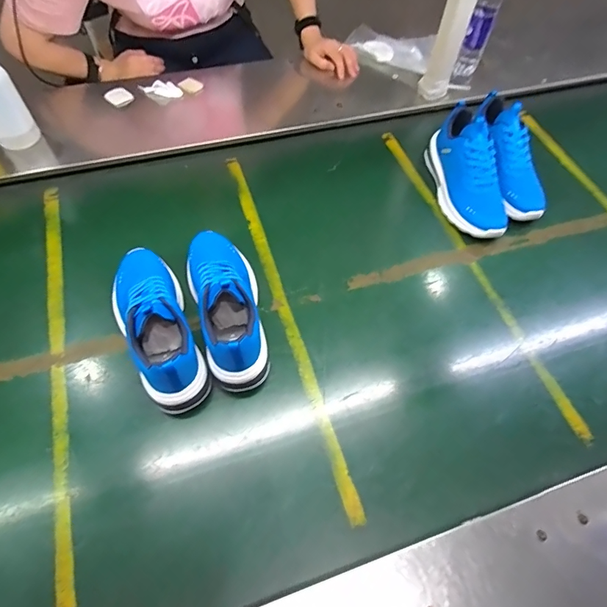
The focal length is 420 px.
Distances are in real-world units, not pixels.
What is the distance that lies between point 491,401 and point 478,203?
35.1 centimetres

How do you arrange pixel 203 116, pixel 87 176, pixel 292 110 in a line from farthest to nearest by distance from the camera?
pixel 292 110 > pixel 203 116 > pixel 87 176

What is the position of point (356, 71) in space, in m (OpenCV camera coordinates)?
(0.123, -0.545, 0.978)

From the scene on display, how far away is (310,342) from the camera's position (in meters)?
0.652

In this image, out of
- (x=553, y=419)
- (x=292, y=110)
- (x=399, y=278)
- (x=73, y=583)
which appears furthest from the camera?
(x=292, y=110)

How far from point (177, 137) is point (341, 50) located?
0.439 meters

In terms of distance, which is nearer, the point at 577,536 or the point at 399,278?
the point at 577,536

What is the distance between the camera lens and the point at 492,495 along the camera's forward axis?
1.741 feet

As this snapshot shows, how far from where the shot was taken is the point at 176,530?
1.722 feet

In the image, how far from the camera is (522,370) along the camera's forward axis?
0.642 meters

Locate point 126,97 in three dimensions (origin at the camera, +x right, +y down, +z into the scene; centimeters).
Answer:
(-37.7, -44.0, 88.8)

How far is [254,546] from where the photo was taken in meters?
0.510

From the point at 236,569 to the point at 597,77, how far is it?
4.251ft

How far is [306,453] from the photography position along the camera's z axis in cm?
56.5

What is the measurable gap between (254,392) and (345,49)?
82.0cm

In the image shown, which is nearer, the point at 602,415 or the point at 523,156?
the point at 602,415

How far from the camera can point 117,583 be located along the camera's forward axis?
0.489 meters

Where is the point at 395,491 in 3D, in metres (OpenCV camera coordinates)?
(0.120, 0.245, 0.541)

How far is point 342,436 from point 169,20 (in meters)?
0.940

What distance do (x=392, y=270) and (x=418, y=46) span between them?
0.681 meters

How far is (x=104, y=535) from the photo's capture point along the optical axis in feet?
1.680

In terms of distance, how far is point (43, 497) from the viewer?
0.518 metres

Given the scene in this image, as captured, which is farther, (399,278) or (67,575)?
(399,278)
